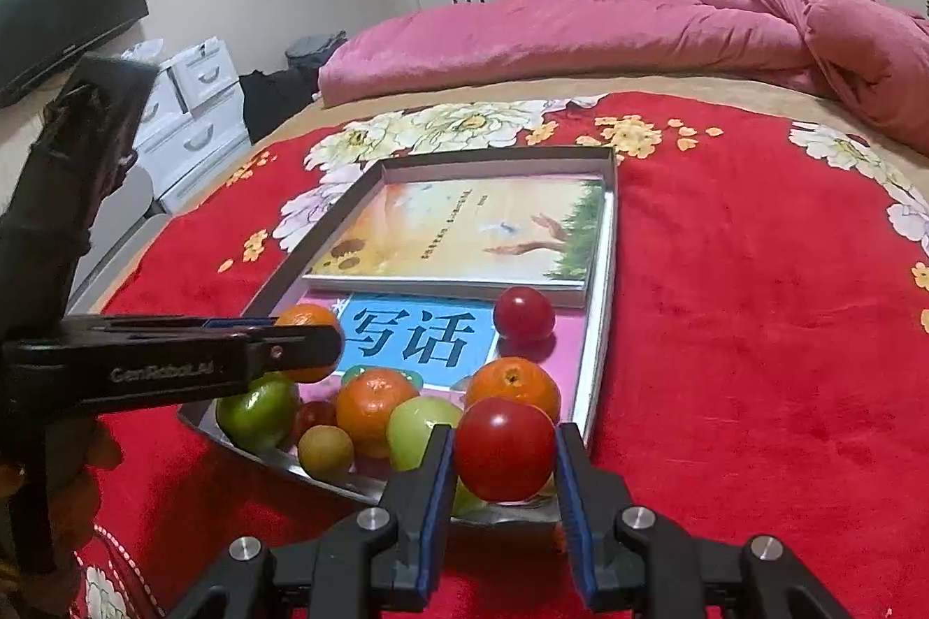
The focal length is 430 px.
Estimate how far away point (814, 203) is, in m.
0.260
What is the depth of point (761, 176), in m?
0.293
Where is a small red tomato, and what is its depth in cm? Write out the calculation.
Pixel: (502, 438)
Endpoints: (454, 449), (554, 449)
Size in the image = 554 - 454 = 100 px
Physical size ≈ 2.7 cm
Distance = focal length × physical size / size in the image = 430 × 2.7 / 100 = 11.6 cm
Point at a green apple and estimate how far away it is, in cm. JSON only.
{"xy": [254, 419], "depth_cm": 18.6}
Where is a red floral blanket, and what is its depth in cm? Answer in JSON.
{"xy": [821, 375], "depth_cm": 17.8}
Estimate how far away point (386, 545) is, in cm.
7.3
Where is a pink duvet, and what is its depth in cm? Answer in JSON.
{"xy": [479, 44], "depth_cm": 62.0}
